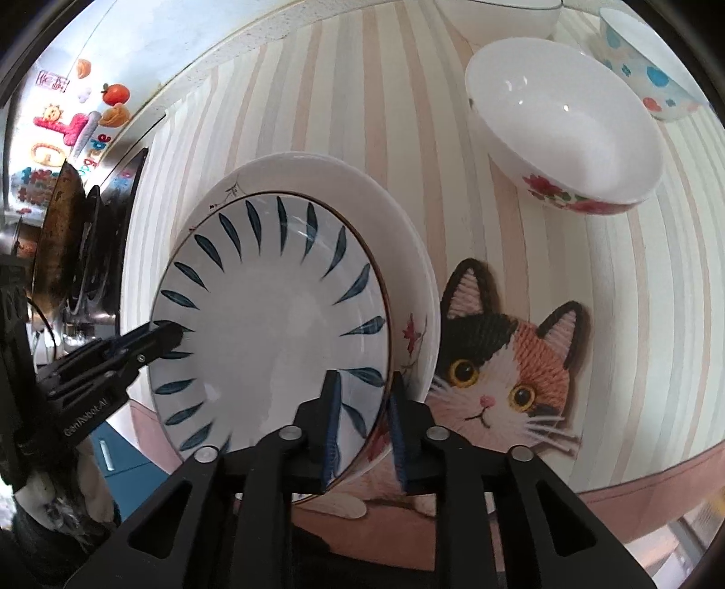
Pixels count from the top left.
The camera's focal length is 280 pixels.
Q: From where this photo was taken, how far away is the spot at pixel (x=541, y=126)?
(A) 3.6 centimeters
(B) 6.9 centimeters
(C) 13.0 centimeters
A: (C)
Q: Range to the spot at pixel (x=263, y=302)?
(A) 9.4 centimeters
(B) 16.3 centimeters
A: (B)
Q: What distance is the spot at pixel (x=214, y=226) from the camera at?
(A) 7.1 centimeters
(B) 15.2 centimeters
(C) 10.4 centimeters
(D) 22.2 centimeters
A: (B)
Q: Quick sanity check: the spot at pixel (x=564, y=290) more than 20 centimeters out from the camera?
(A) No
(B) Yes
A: (A)
